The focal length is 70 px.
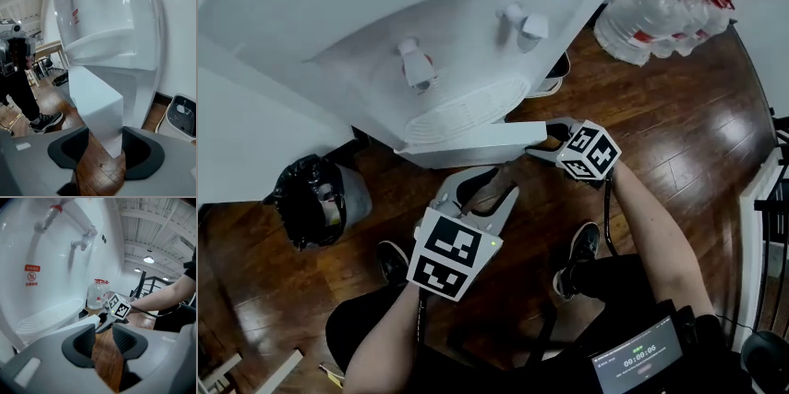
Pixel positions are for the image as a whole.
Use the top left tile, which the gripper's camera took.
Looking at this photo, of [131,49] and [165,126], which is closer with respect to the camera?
[131,49]

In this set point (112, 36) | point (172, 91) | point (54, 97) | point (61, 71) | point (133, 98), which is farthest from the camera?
point (61, 71)

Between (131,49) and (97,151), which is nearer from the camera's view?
(131,49)

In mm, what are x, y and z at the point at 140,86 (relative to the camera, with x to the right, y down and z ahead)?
(92, -24, 133)

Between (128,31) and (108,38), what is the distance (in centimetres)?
2.9

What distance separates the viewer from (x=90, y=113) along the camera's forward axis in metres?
0.07

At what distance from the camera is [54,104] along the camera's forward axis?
2.636 ft

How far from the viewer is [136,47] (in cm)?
6.8

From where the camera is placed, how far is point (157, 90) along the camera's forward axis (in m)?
0.37

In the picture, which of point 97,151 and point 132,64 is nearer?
point 132,64

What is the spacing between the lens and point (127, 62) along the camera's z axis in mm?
91

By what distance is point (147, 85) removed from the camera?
0.12 metres

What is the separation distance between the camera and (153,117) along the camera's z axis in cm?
35.7

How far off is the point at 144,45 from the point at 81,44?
11.0 centimetres

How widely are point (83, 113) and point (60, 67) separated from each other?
2.92 m

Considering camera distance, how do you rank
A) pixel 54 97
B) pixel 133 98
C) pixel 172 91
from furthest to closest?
pixel 54 97 → pixel 172 91 → pixel 133 98

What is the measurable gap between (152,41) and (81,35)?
199 millimetres

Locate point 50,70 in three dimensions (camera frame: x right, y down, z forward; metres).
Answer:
(-2.466, -1.380, 3.198)

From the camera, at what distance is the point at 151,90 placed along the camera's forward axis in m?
0.12

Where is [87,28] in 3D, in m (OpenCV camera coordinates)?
(-0.033, -0.176, 0.133)

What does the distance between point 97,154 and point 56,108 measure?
24.87 inches

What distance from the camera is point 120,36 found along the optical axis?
0.07 meters

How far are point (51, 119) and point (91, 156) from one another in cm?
42.0
